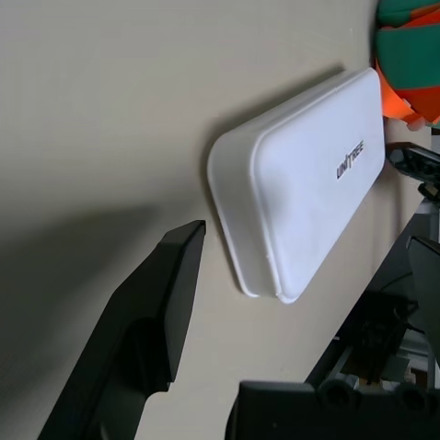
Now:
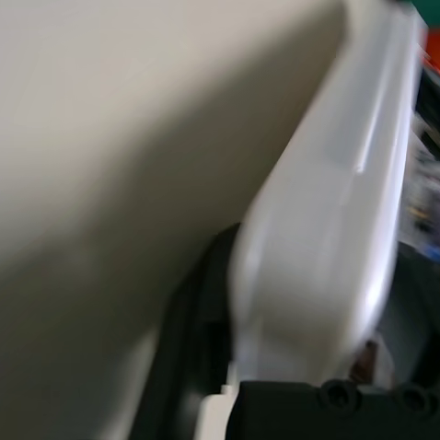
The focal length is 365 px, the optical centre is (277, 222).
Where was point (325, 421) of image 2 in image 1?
on the gripper
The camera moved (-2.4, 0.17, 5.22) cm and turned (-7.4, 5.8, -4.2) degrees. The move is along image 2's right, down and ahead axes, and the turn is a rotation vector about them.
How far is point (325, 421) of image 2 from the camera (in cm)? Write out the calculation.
In image 1: it moves with the camera, so can't triangulate
Estimated depth ≈ 5.9 cm
